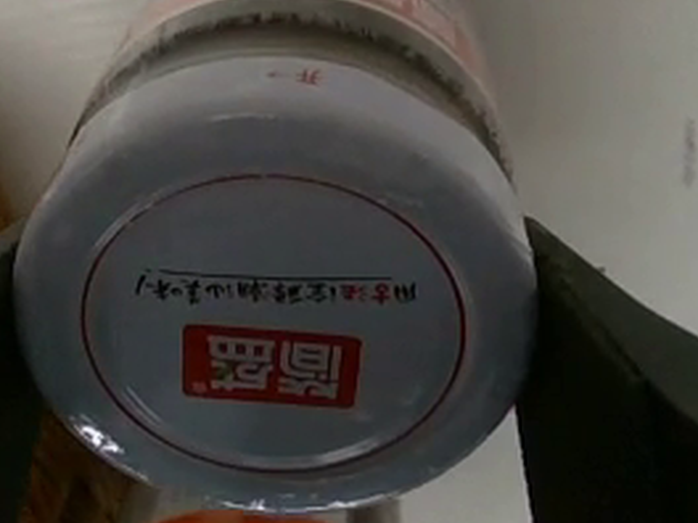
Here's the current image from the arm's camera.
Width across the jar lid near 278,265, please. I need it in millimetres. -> 59mm
